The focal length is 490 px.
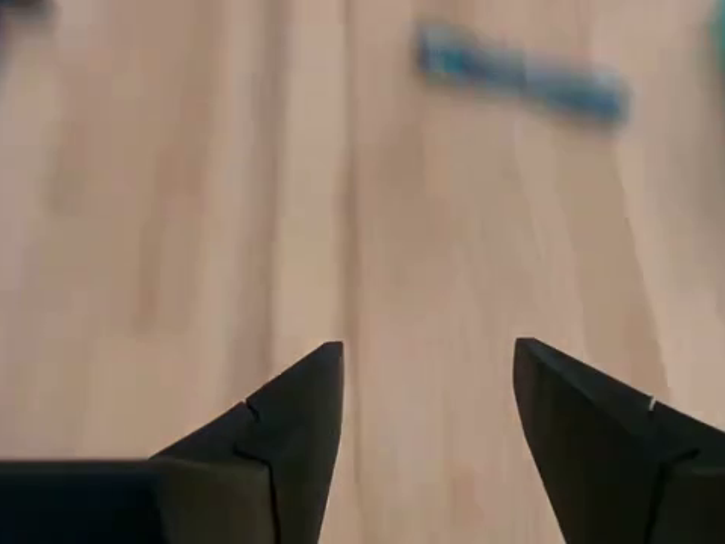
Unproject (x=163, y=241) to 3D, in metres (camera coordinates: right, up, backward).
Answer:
(-0.118, 0.018, -0.293)

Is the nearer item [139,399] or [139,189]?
[139,399]

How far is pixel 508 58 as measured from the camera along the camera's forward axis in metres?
0.38

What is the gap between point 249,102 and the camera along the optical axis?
337 millimetres

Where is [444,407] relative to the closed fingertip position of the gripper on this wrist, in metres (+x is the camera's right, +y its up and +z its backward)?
(0.032, -0.057, -0.165)

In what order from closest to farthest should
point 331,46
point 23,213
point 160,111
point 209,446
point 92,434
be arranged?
point 209,446, point 92,434, point 23,213, point 160,111, point 331,46

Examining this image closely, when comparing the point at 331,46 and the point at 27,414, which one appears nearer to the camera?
the point at 27,414

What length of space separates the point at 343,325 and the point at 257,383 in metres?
0.06

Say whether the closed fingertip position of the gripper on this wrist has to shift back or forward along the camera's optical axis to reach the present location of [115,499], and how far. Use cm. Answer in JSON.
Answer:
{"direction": "back", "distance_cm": 7.3}

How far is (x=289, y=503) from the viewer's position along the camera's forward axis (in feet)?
0.21

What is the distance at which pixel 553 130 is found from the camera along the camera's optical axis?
35.6cm

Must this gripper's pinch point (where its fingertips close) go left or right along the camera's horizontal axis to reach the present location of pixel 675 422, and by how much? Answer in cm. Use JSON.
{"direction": "right", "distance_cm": 2.9}

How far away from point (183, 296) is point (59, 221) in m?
0.09

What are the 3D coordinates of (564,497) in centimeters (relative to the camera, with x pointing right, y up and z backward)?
(3.5, -3.9, -8.1)

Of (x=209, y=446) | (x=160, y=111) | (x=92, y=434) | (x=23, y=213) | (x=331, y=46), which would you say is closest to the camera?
(x=209, y=446)

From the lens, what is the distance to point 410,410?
27.1cm

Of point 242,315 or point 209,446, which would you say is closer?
point 209,446

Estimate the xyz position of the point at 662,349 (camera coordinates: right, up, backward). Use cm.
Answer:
(19.1, -4.9, -30.0)

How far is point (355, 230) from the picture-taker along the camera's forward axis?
0.31 meters

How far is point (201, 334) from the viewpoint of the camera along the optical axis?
0.902 ft

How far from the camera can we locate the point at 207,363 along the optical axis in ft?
0.88

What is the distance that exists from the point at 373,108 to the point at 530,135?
117 mm

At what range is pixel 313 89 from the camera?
34.6 centimetres

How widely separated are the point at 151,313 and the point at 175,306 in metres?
0.01

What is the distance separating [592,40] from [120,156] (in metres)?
0.38

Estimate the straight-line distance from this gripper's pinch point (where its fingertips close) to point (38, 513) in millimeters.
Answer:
82

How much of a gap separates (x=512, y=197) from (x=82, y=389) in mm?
284
